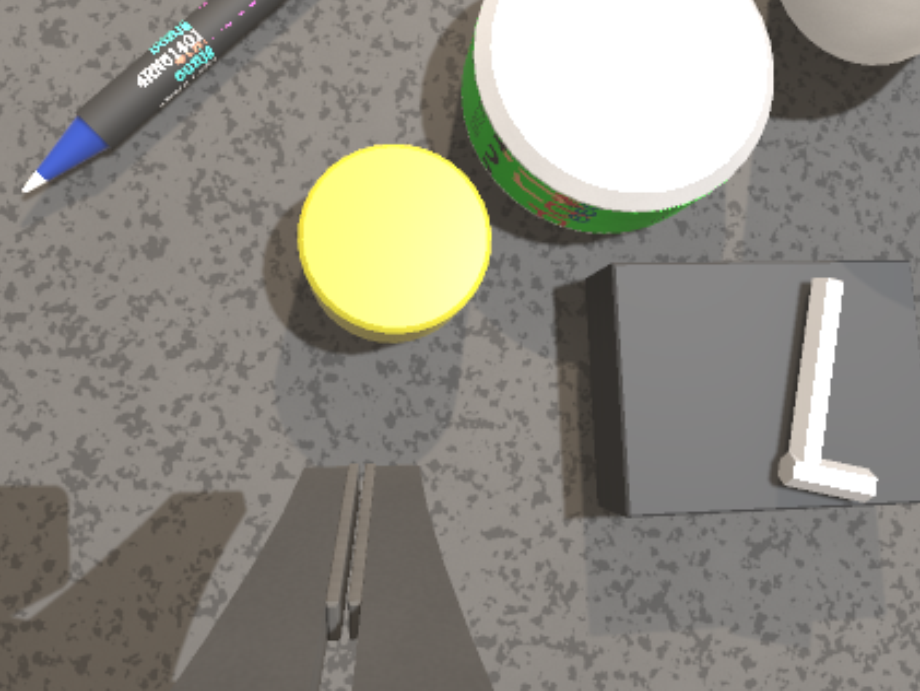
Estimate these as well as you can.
**Question:** After going 0.2 meters forward, am I still short of the can near (615, 75)? Reply YES or NO.
**Answer:** NO.

**Question:** So is the box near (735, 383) left of the fingers, or right of them?
**Answer:** Right.

**Question:** I'm aiming for the hex key: left or right from here?
**Answer:** Right.

**Question:** Are my finger tips less than 0.2 meters off from the cylinder near (394, 241)? Reply YES or NO.
**Answer:** YES.

**Question:** Need to know: does aligning with the marker require a leftward move of the jaws? Reply YES or NO.
**Answer:** YES.

**Question:** If the gripper moves 0.2 meters in the direction it points, is it still short of the marker, or not? Reply YES or NO.
**Answer:** NO.

